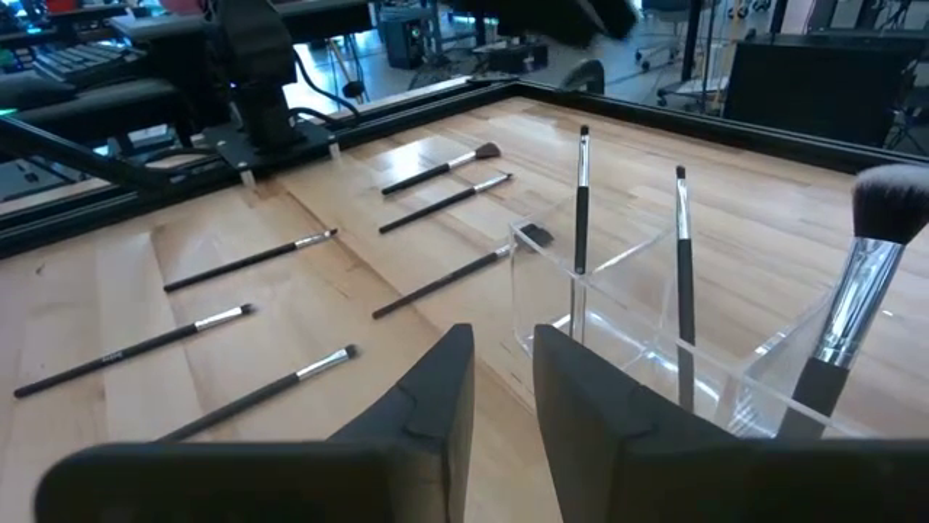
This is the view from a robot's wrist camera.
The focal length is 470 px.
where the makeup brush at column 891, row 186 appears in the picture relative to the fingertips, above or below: above
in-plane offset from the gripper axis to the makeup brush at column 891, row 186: right by 0.154m, up by 0.021m
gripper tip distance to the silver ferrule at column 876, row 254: 0.166m
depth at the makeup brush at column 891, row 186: 0.178m
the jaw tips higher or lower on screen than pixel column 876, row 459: higher
